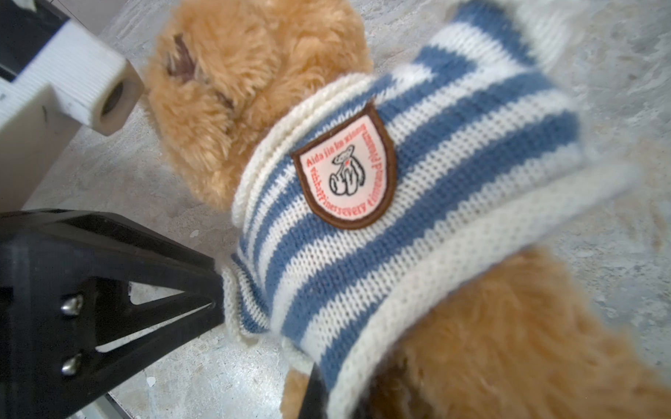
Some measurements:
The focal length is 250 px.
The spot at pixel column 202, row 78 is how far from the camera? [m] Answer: 0.099
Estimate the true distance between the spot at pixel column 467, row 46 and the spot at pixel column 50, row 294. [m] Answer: 0.156
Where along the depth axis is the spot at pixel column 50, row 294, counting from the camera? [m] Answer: 0.085
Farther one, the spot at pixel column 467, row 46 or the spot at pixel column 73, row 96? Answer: spot at pixel column 73, row 96
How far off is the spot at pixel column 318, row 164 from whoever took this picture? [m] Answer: 0.082
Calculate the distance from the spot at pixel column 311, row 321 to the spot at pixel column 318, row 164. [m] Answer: 0.046
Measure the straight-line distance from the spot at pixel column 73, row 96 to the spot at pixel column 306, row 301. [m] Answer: 0.125
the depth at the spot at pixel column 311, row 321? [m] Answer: 0.073
